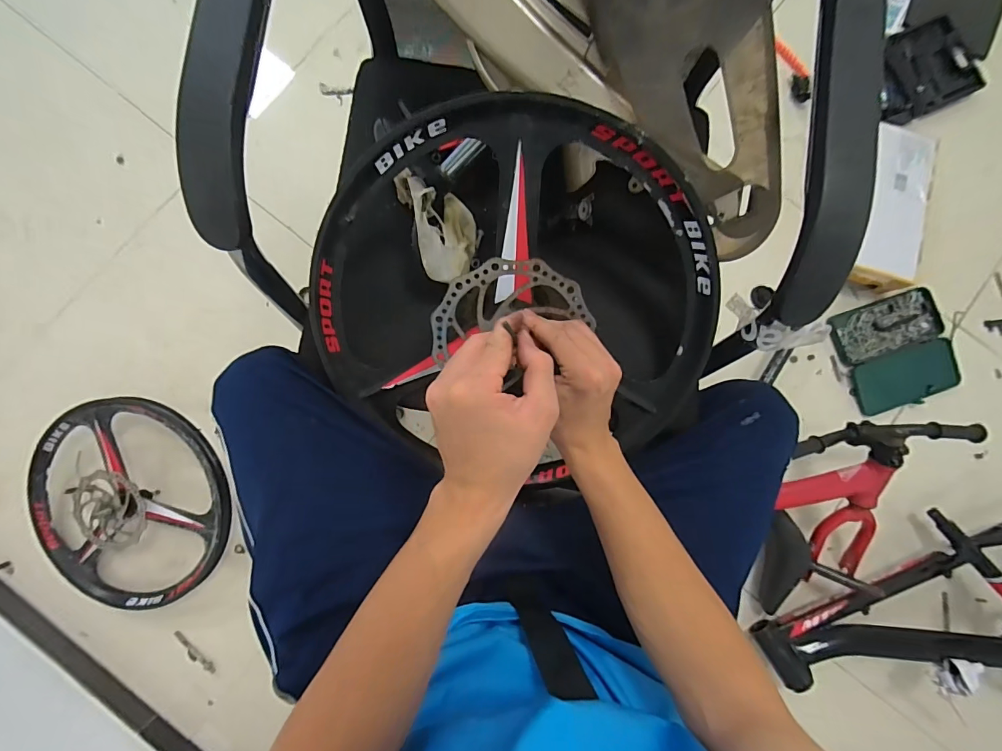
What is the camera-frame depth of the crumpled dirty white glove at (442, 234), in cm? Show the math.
Opposite edges: (406, 168), (448, 284)
True size parallel to the image plane ≈ 13.5 cm
Size in the image = √((448 - 406)² + (284 - 168)²) = 123 px
Focal length ≈ 440 px
Distance = focal length × true size / size in the image = 440 × 13.5 / 123 = 48.3 cm
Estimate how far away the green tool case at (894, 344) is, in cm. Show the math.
Opposite edges: (837, 358), (943, 321)
True size parallel to the image plane ≈ 25.4 cm
Size in the image = √((943 - 837)² + (358 - 321)²) = 112 px
Distance = focal length × true size / size in the image = 440 × 25.4 / 112 = 99.8 cm
